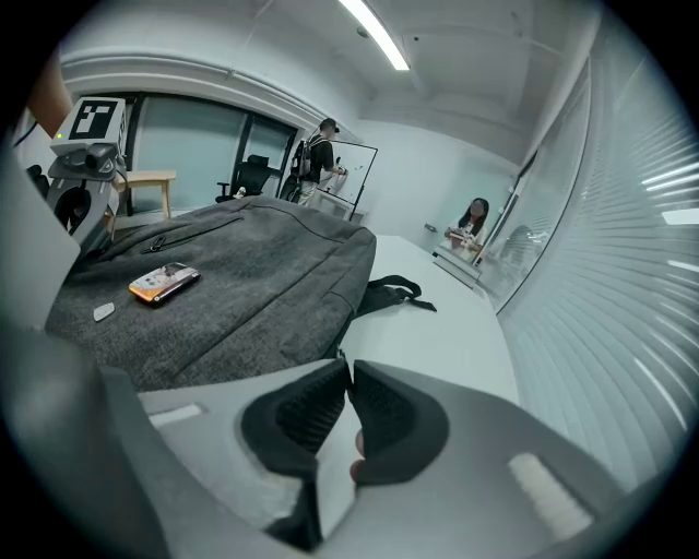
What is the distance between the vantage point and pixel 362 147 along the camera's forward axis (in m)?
2.134

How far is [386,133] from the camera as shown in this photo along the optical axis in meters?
2.481

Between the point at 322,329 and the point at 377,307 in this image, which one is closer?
the point at 322,329

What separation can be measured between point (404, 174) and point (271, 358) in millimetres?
3148

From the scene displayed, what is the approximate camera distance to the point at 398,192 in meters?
2.604

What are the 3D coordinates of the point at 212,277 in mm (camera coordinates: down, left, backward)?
(0, 153, -149)

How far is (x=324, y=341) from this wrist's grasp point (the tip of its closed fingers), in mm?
19

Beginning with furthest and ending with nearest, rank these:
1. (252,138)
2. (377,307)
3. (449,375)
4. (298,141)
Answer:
(298,141) > (252,138) > (377,307) > (449,375)

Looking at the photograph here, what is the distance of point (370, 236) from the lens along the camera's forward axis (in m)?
0.270

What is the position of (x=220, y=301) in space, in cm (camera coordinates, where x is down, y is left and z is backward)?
(2.2, 12.0, -12.7)

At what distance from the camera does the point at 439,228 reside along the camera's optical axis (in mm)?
2321

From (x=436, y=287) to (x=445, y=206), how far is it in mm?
2356

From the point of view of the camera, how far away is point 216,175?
72.24 inches

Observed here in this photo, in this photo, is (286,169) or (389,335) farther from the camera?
(286,169)

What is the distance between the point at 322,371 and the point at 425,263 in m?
0.692

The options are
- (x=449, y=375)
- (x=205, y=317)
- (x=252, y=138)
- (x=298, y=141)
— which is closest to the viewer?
(x=205, y=317)

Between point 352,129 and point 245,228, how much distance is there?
3942 millimetres

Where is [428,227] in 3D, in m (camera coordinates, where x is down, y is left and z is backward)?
(-0.795, -1.213, -2.392)

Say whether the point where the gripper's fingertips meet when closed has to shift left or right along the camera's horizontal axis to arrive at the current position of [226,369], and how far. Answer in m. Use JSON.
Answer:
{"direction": "left", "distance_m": 0.071}

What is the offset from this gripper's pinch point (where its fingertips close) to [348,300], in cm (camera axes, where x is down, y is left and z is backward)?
(-3.0, -0.4, -5.6)

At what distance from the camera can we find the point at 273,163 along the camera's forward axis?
2.532m

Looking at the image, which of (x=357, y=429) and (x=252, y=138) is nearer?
(x=357, y=429)

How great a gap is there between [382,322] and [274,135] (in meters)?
3.529

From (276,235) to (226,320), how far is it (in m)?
0.154

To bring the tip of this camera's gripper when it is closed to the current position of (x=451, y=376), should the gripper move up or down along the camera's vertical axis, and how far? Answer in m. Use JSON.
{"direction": "down", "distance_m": 0.096}

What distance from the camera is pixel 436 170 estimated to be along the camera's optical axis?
216.4cm

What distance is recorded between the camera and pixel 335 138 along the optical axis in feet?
8.609
